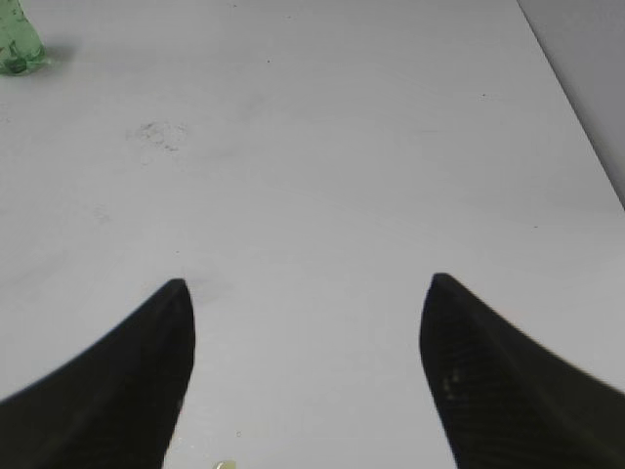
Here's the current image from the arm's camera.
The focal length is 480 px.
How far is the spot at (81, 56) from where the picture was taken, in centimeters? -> Looks like 55.6 cm.
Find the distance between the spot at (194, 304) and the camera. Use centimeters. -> Looks like 36.3 cm.
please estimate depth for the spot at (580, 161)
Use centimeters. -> About 44.8 cm from the camera.
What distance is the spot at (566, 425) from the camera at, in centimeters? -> It's roughly 6.3 cm from the lens.
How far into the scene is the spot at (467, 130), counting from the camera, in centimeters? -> It's about 47.4 cm away.
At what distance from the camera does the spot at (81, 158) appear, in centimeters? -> About 45.5 cm from the camera.
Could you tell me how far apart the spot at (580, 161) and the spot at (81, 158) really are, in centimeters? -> Just about 46.6 cm.
